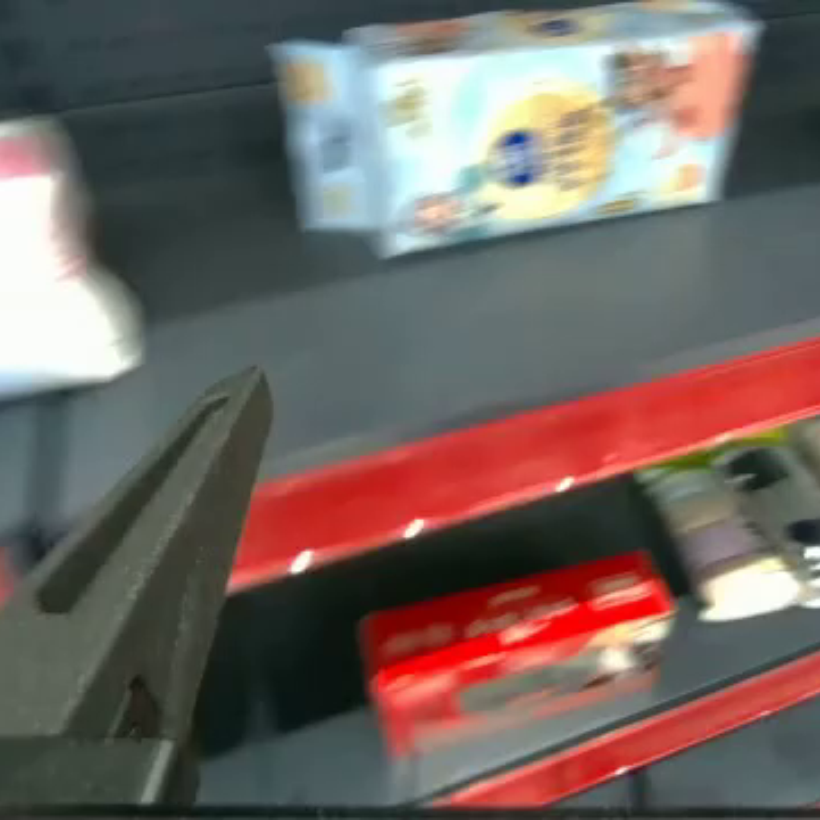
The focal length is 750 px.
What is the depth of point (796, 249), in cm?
43.5
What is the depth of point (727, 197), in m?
0.487
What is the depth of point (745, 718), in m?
0.715
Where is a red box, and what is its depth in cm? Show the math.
Location: (493, 657)
Endpoints: (373, 689), (670, 618)
Size in the image = sqrt((670 - 373)**2 + (689 - 618)**2) = 305 px
True size ~ 24.5 cm
Distance from the camera = focal length * true size / size in the image = 750 * 24.5 / 305 = 60.2 cm
